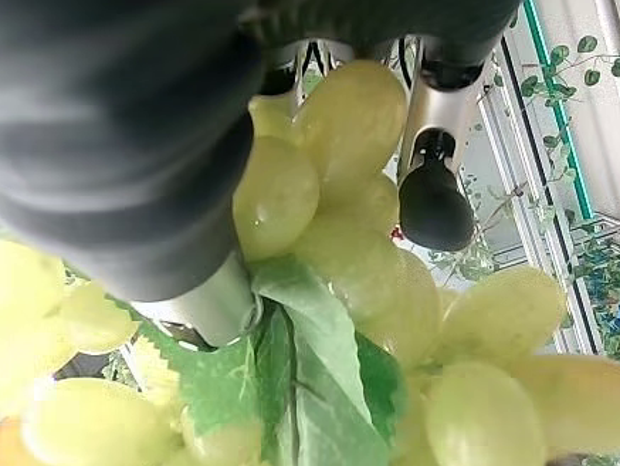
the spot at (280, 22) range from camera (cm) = 7
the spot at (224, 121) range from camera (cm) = 6
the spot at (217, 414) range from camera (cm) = 8
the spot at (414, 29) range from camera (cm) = 9
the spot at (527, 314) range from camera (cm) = 11
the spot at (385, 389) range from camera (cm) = 9
